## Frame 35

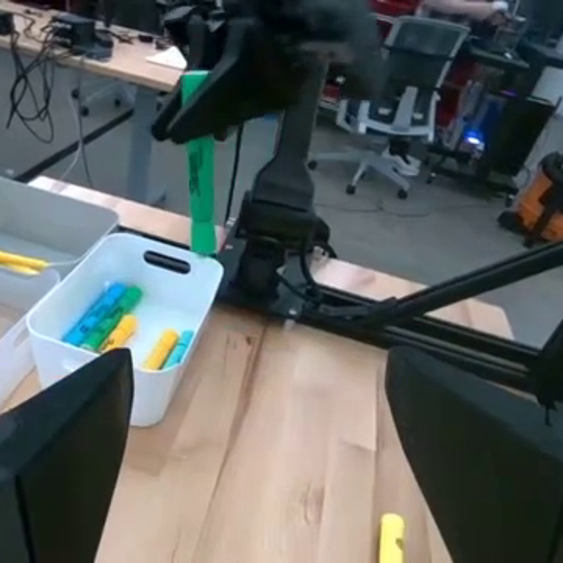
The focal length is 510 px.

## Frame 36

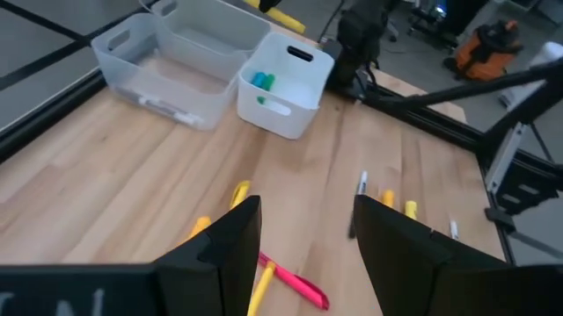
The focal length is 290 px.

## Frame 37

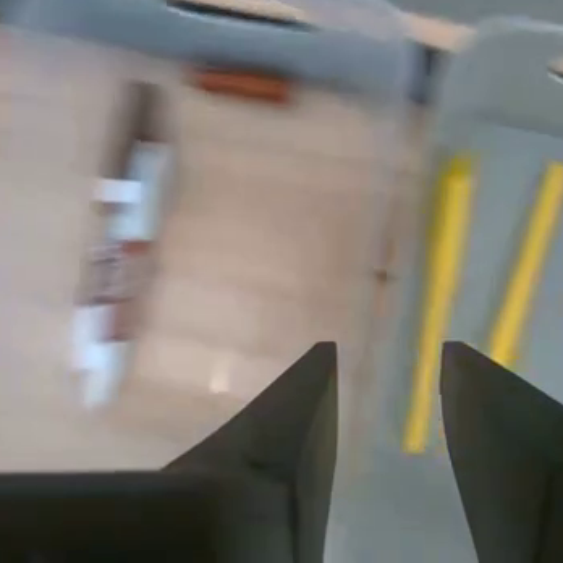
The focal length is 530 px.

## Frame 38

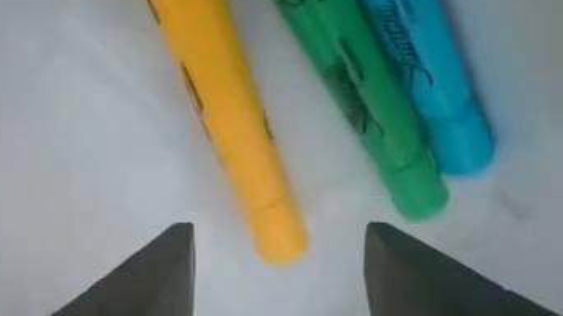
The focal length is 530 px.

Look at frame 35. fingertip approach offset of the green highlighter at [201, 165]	21.3 cm
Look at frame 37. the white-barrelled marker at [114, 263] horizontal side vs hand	left
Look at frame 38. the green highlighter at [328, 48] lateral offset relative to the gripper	1.3 cm to the right
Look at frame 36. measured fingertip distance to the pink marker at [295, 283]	26.3 cm
